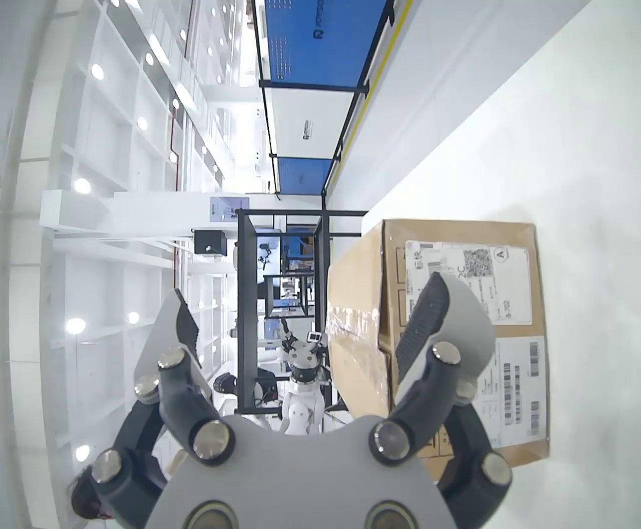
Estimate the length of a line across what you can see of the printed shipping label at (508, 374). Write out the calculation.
True span: about 9.7 cm
Edge pixels: (507, 337), (511, 445)
Apparent span = sqrt((511 - 507)^2 + (445 - 337)^2) = 108 px
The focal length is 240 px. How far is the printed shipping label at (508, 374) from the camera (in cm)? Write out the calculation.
Depth = focal length * true span / apparent span = 240 * 9.7 / 108 = 21.6 cm
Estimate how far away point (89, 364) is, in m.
3.673
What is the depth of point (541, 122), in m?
0.214
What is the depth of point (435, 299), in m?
0.086
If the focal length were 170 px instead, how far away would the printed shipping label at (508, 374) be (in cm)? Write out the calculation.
Depth = focal length * true span / apparent span = 170 * 9.7 / 108 = 15.3 cm
